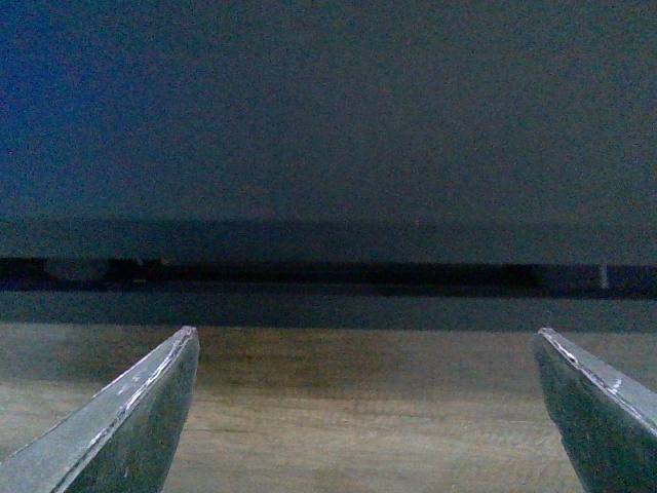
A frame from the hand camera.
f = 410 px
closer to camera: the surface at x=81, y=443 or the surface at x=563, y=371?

the surface at x=81, y=443

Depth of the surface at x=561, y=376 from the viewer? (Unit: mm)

90 mm

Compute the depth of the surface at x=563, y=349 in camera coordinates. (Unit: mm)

90 mm

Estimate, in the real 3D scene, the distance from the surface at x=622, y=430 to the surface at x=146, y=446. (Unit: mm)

89 mm

